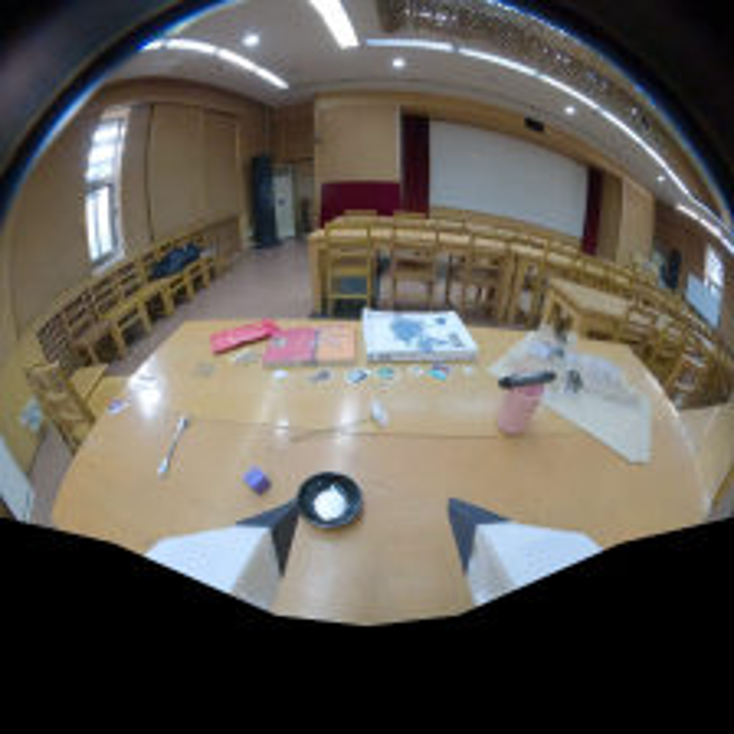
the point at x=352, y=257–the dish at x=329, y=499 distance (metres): 2.26
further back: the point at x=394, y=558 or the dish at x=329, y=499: dish at x=329, y=499
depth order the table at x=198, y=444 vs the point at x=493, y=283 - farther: point at x=493, y=283
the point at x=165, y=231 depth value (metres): 2.82
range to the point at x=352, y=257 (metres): 2.33
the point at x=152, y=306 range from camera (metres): 2.65
